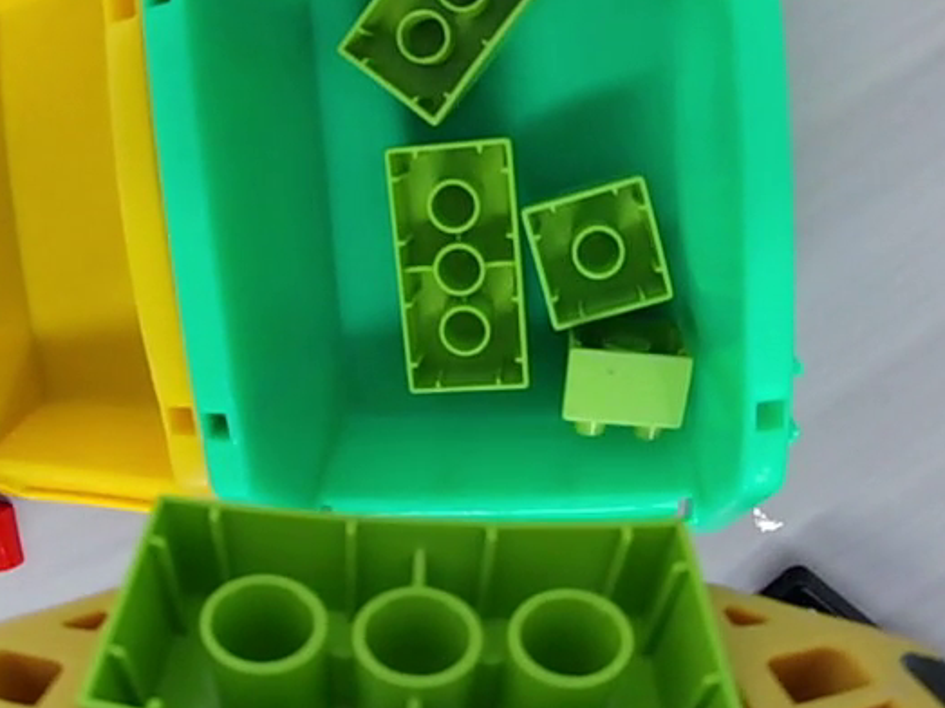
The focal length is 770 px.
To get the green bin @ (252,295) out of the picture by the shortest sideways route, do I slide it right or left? left
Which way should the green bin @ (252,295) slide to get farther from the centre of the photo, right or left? left
